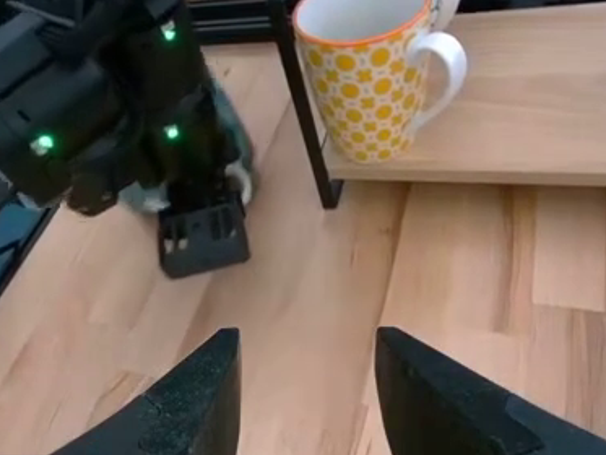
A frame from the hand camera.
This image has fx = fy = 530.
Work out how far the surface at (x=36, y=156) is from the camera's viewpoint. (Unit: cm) Close to 24.5 cm.
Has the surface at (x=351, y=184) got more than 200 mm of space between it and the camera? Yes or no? Yes.
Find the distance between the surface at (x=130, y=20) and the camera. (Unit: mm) Roughly 261 mm.
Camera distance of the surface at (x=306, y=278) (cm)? 40.1 cm, roughly.
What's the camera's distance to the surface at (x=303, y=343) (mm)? I'd say 366 mm.
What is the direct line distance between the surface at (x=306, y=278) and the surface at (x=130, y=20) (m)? The distance is about 0.217 m.
